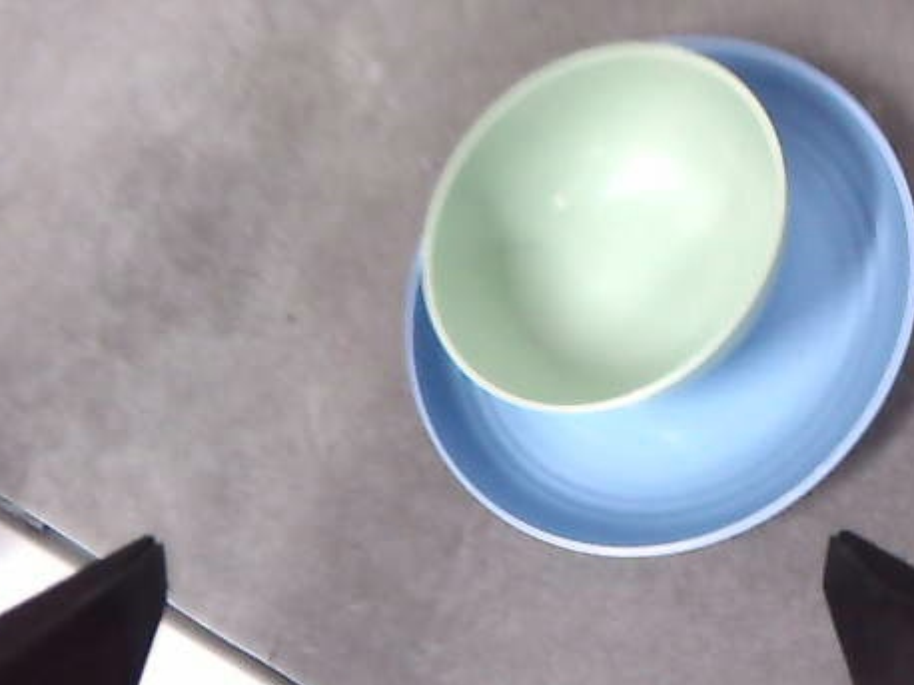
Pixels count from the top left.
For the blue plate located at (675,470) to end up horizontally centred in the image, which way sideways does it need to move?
Left
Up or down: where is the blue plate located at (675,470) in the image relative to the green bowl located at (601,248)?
Down
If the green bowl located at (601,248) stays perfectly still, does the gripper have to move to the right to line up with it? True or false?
True
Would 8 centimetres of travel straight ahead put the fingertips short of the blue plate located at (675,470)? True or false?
True
